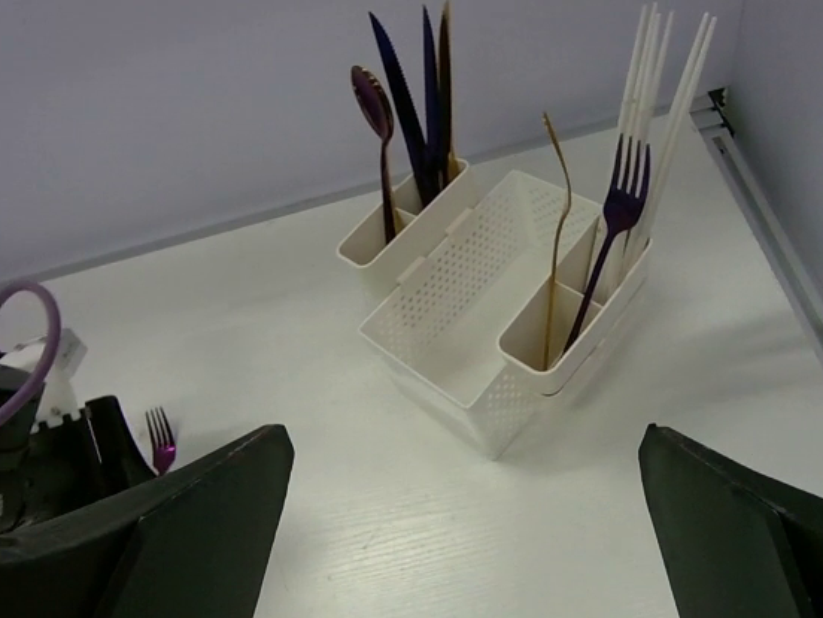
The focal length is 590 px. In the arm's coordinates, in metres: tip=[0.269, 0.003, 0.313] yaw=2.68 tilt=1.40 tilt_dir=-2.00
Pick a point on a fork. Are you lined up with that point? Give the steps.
Fork: at (623, 205)
Where the gripper would land, going straight down: (563, 612)
Offset right in the picture ≈ 0.068 m
Offset up in the picture ≈ 0.197 m
Picture right, in the arm's axes = (cos(yaw), sin(yaw)) = (cos(2.68), sin(2.68)) = (-0.895, 0.445)
Picture up, in the arm's axes = (-sin(yaw), cos(yaw)) = (-0.445, -0.895)
Move = offset right * picture right + offset up * picture up = 0.068 * (-0.895, 0.445) + 0.197 * (-0.445, -0.895) = (-0.149, -0.146) m
Goal = tip + move = (0.269, 0.003) + (-0.149, -0.146) = (0.120, -0.143) m
Length of the move = sqrt((-0.149)^2 + (-0.146)^2) = 0.209 m
Lined up (within 0.02 m)? 0.209 >= 0.02, so no
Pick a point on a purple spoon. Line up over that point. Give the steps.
Purple spoon: at (371, 97)
Where the gripper would land, going straight down: (563, 612)
Offset right in the picture ≈ -0.095 m
Offset up in the picture ≈ 0.326 m
Picture right, in the arm's axes = (cos(yaw), sin(yaw)) = (cos(2.68), sin(2.68)) = (-0.895, 0.445)
Picture up, in the arm's axes = (-sin(yaw), cos(yaw)) = (-0.445, -0.895)
Move = offset right * picture right + offset up * picture up = -0.095 * (-0.895, 0.445) + 0.326 * (-0.445, -0.895) = (-0.060, -0.334) m
Goal = tip + move = (0.269, 0.003) + (-0.060, -0.334) = (0.209, -0.331) m
Length of the move = sqrt((-0.060)^2 + (-0.334)^2) = 0.339 m
Already lined up (within 0.02 m)? 0.339 >= 0.02, so no
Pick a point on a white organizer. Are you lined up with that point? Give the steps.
White organizer: at (455, 332)
Where the gripper would land, going straight down: (563, 612)
Offset right in the picture ≈ -0.079 m
Offset up in the picture ≈ 0.243 m
Picture right, in the arm's axes = (cos(yaw), sin(yaw)) = (cos(2.68), sin(2.68)) = (-0.895, 0.445)
Picture up, in the arm's axes = (-sin(yaw), cos(yaw)) = (-0.445, -0.895)
Move = offset right * picture right + offset up * picture up = -0.079 * (-0.895, 0.445) + 0.243 * (-0.445, -0.895) = (-0.037, -0.253) m
Goal = tip + move = (0.269, 0.003) + (-0.037, -0.253) = (0.232, -0.250) m
Length of the move = sqrt((-0.037)^2 + (-0.253)^2) = 0.256 m
Lined up (within 0.02 m)? 0.256 >= 0.02, so no
